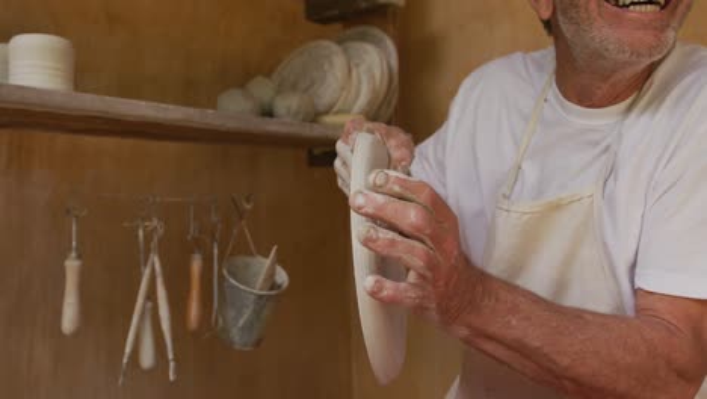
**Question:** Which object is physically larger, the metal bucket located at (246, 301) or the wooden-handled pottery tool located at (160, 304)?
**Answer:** The wooden-handled pottery tool

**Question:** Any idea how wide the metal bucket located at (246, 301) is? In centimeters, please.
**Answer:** About 8 cm

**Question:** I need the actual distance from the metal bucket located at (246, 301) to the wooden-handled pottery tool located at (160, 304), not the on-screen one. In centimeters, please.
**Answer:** About 13 cm

